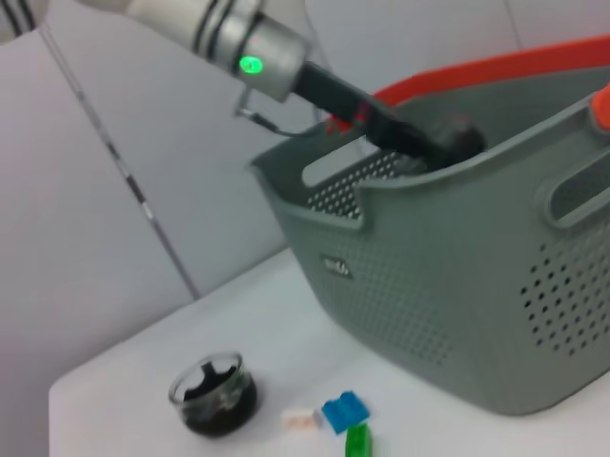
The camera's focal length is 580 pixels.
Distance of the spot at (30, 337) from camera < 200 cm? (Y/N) Y
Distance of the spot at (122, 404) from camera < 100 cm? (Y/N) Y
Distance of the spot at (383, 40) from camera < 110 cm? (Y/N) Y
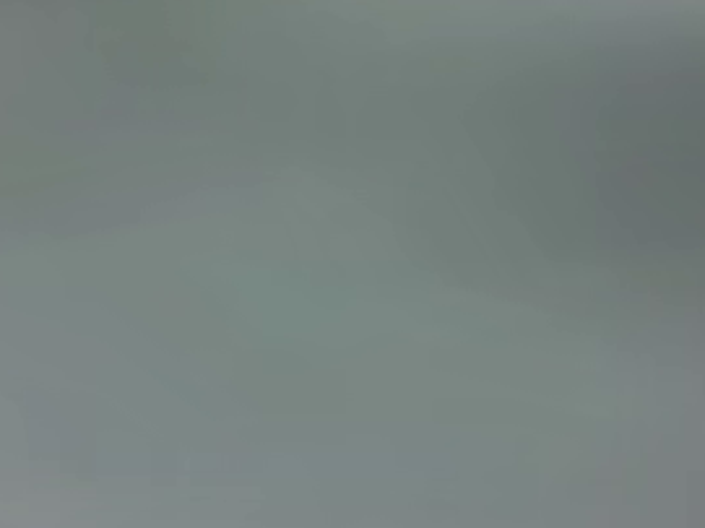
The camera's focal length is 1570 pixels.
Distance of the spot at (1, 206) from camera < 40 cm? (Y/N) Y
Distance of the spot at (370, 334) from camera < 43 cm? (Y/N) Y
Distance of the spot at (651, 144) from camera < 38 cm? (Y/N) Y
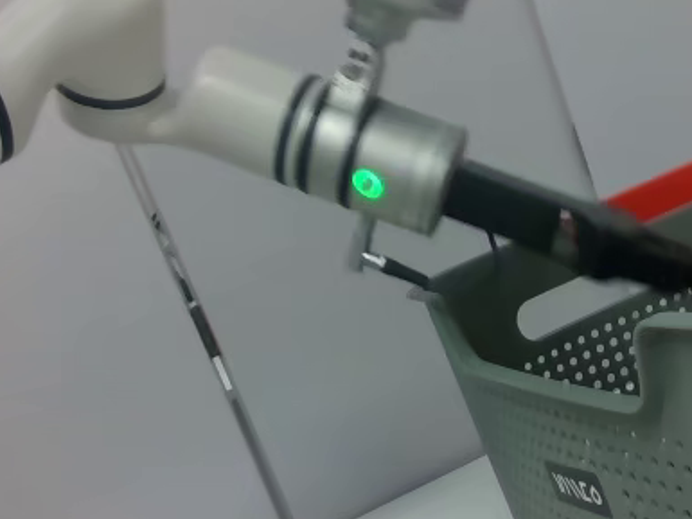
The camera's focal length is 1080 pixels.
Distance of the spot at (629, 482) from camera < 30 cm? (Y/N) N
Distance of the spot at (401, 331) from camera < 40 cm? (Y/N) N
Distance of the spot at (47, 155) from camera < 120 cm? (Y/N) Y
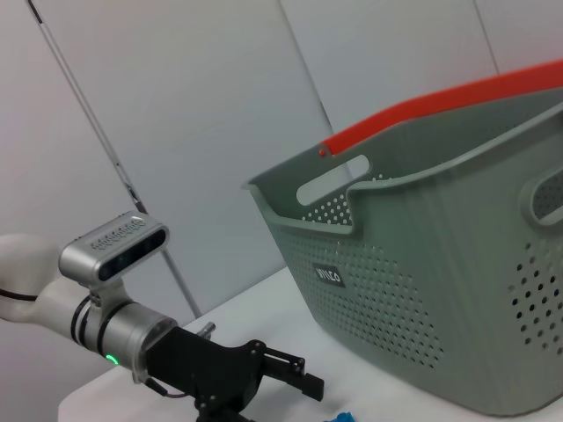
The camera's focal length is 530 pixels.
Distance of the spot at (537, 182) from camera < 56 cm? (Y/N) Y
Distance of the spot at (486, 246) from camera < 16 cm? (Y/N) N
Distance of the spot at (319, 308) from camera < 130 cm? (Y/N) Y
